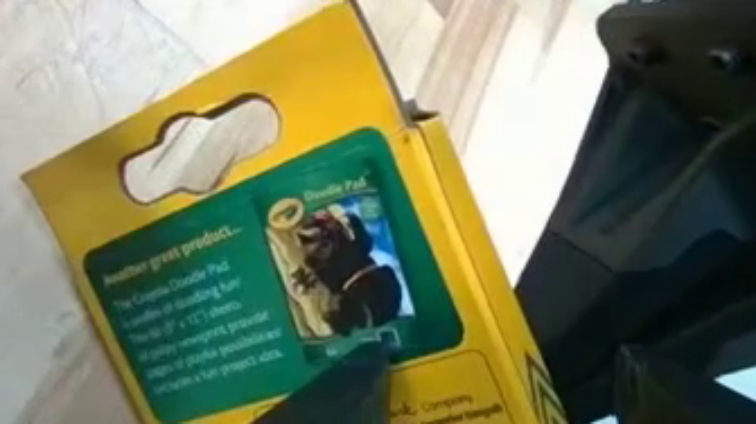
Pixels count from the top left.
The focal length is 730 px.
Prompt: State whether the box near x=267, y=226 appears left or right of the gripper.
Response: Left.

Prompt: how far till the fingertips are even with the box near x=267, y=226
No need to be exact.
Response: 1 cm.

